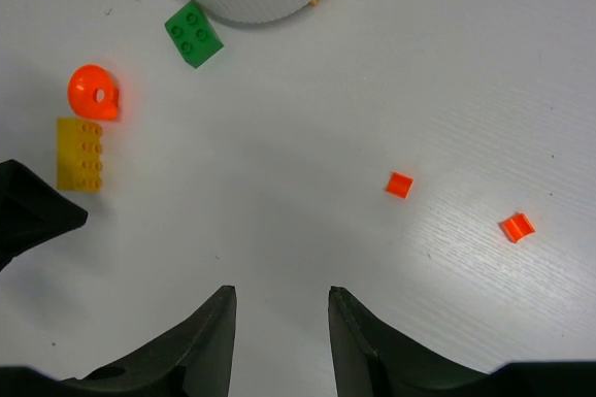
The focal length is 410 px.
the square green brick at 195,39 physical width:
0.032 metres
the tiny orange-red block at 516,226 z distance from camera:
0.288 metres
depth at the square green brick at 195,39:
0.327 metres
